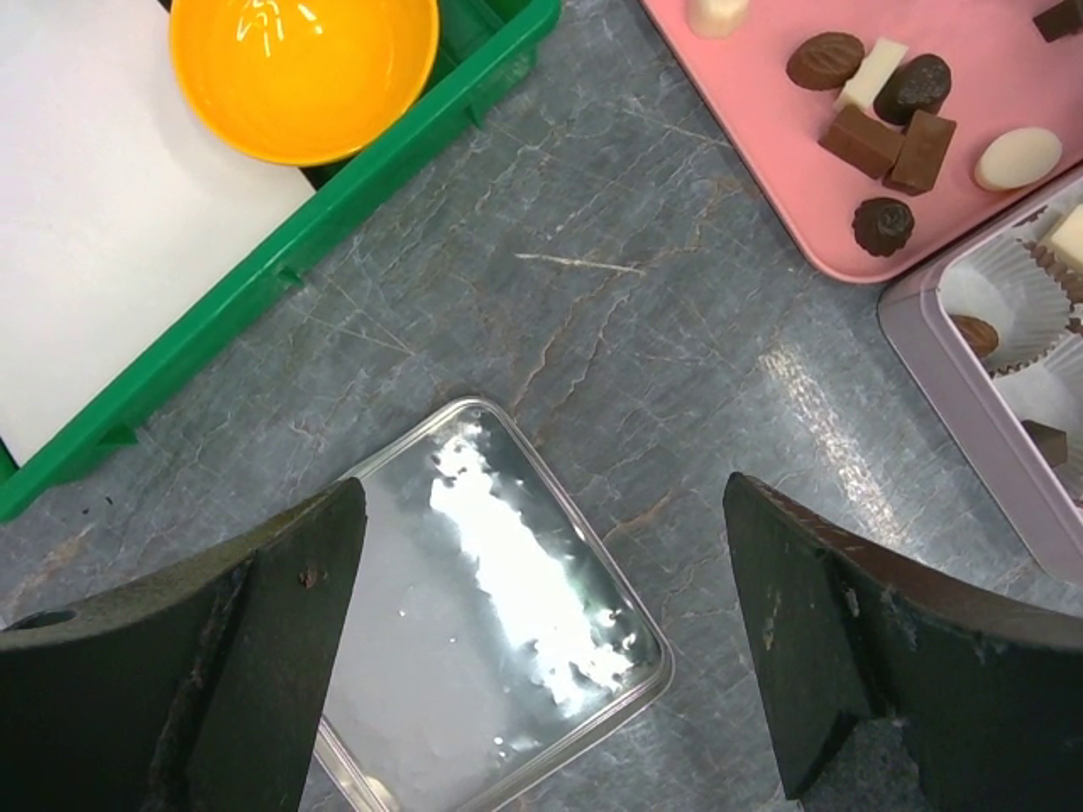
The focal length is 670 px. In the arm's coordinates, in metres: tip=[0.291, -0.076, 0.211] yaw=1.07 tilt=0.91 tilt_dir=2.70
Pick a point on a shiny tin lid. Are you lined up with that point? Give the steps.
Shiny tin lid: pixel (491, 626)
Going straight down, the gripper lands at: (579, 455)
Gap right in the image ≈ -0.046 m
Gap up in the image ≈ -0.090 m
Image right, in the arm's axes = (cos(yaw), sin(yaw)) = (cos(1.07), sin(1.07)) = (0.480, 0.877)
Image up, in the arm's axes = (-sin(yaw), cos(yaw)) = (-0.877, 0.480)
Move = gap right × image right + gap up × image up = -0.046 × (0.480, 0.877) + (-0.090) × (-0.877, 0.480) = (0.057, -0.084) m
Target = tip + move = (0.291, -0.076) + (0.057, -0.084) = (0.348, -0.160) m
Length of the move = √(0.057² + (-0.084)²) = 0.102 m
Lined up (within 0.02 m)? 0.102 ≥ 0.02, so no
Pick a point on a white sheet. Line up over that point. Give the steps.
White sheet: pixel (102, 254)
Going straight down, the gripper lands at: (579, 455)
Gap right in the image ≈ -0.252 m
Gap up in the image ≈ 0.108 m
Image right, in the arm's axes = (cos(yaw), sin(yaw)) = (cos(1.07), sin(1.07)) = (0.480, 0.877)
Image up, in the arm's axes = (-sin(yaw), cos(yaw)) = (-0.877, 0.480)
Move = gap right × image right + gap up × image up = -0.252 × (0.480, 0.877) + 0.108 × (-0.877, 0.480) = (-0.216, -0.169) m
Target = tip + move = (0.291, -0.076) + (-0.216, -0.169) = (0.075, -0.245) m
Length of the move = √((-0.216)² + (-0.169)²) = 0.274 m
Lined up before moving (within 0.02 m)? 0.274 ≥ 0.02, so no
